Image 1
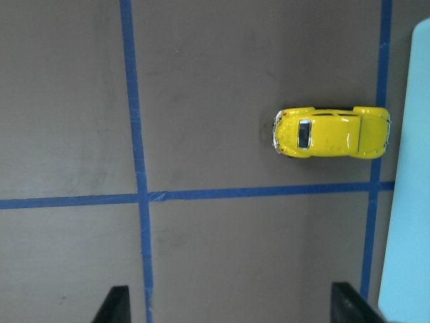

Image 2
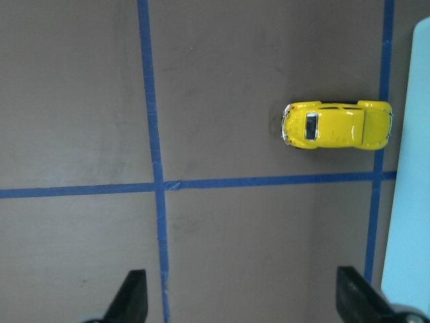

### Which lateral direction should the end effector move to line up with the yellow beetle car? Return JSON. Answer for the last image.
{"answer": "right"}

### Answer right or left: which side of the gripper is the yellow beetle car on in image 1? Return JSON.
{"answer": "right"}

